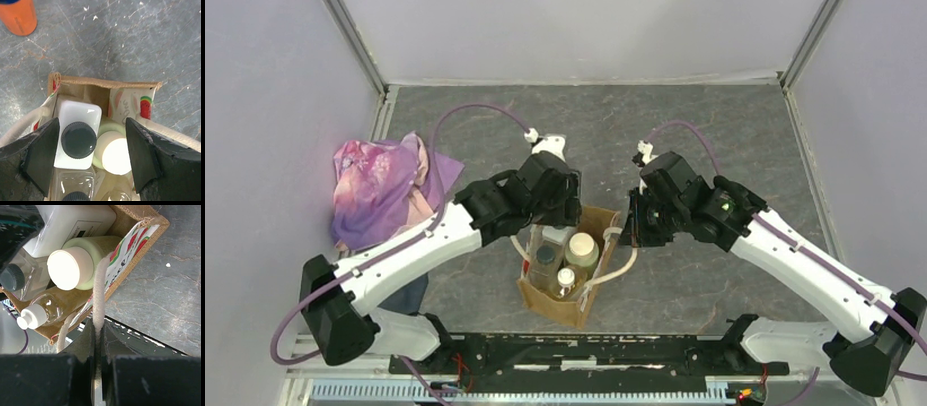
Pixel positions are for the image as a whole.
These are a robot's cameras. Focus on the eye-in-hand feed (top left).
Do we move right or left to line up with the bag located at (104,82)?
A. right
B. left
A
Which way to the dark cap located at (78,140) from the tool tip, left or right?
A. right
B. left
B
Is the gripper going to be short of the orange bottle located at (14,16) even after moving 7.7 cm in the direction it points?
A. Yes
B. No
A
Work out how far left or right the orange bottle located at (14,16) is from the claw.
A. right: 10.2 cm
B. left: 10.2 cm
B
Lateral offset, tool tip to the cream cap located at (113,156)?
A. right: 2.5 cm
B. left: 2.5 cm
A
